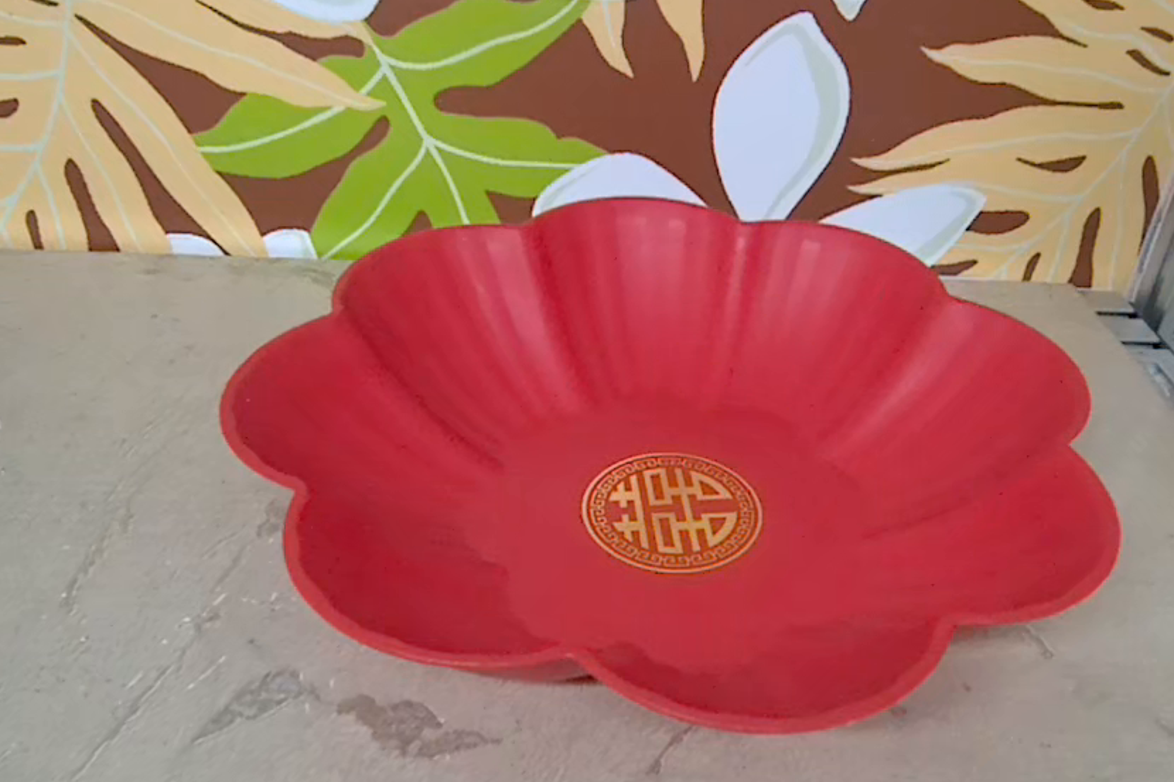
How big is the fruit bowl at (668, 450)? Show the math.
Real size ≈ 24.5 cm
Edge pixels: (224, 393), (1118, 529)
Size in the image = √((1118 − 224)² + (529 − 393)²) = 904 px
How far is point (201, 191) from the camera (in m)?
0.460
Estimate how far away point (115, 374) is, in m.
0.361
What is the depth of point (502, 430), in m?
0.348
